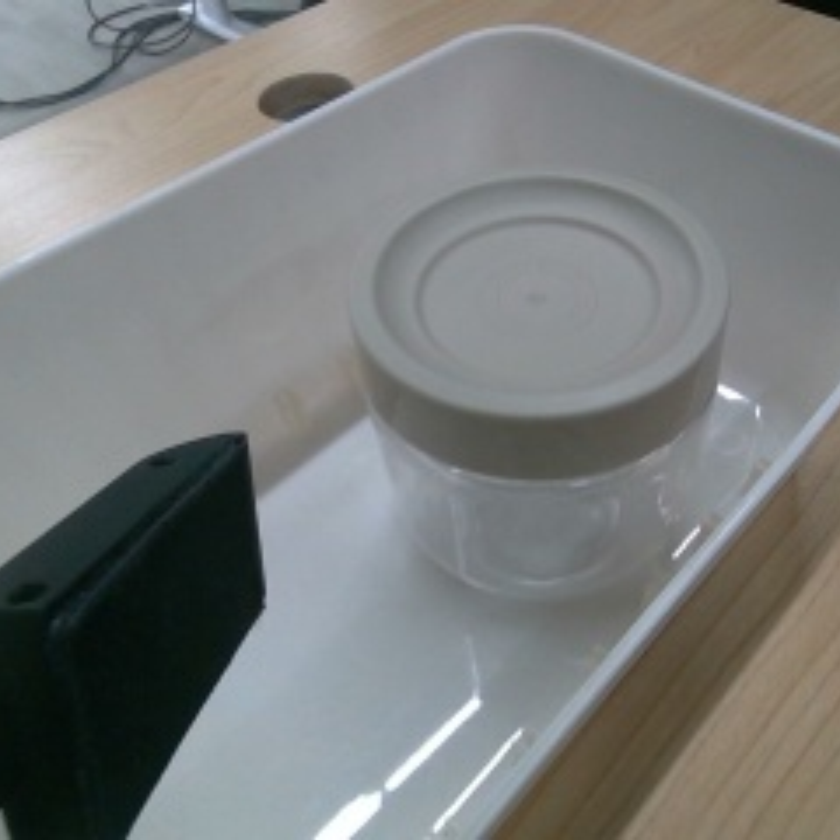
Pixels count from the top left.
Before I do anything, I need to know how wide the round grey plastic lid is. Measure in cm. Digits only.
7.1
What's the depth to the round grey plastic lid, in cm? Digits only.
16.3
